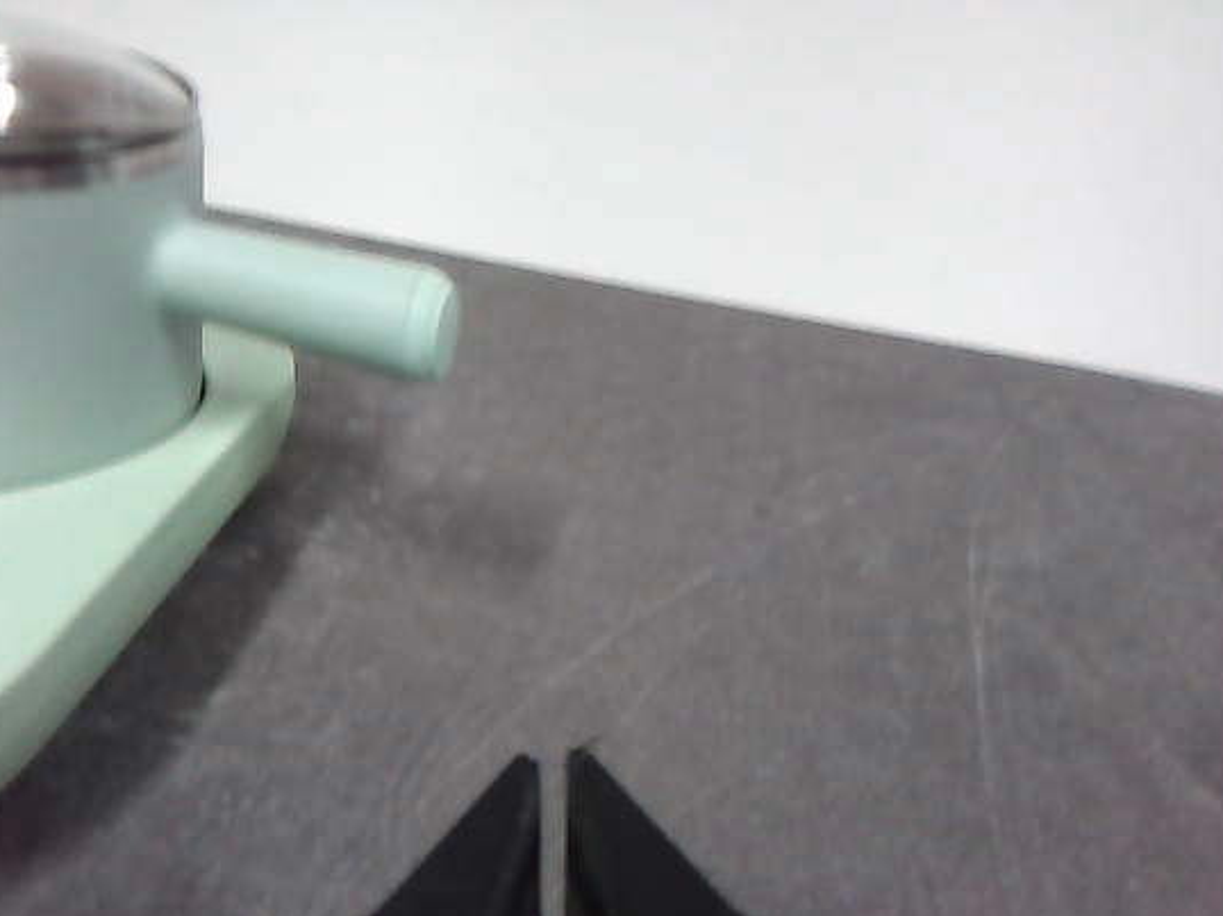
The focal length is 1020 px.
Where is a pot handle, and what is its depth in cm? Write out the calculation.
Position in the image: (312, 289)
Endpoints: (150, 262), (458, 330)
Apparent size = sqrt((458 - 150)^2 + (330 - 262)^2) = 315 px
Physical size ≈ 8.6 cm
Distance = focal length * physical size / apparent size = 1020 * 8.6 / 315 = 27.8 cm
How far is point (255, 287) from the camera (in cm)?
28.3
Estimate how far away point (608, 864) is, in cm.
9.3
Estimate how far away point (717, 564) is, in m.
0.41
